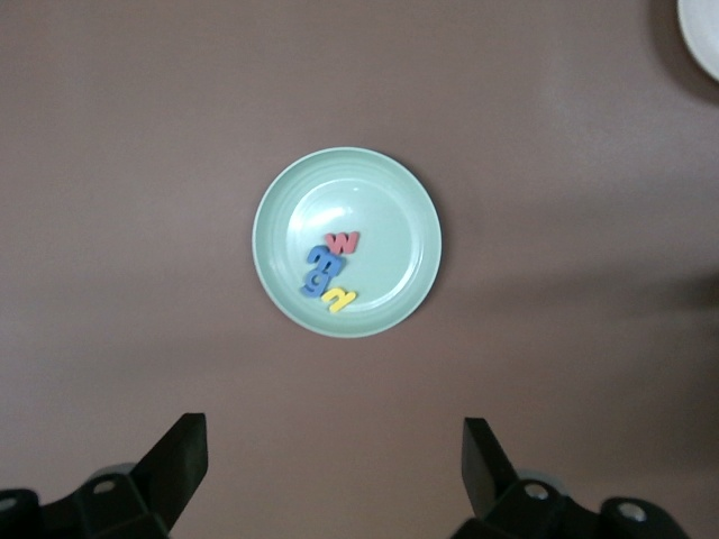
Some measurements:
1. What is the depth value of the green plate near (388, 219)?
46.6 cm
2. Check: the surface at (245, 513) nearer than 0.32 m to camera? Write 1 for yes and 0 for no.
0
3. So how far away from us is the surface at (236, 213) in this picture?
48.9 cm
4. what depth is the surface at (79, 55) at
48.3 cm
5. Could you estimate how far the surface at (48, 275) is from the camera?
52.7 cm
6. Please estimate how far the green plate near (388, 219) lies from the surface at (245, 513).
41.1 cm
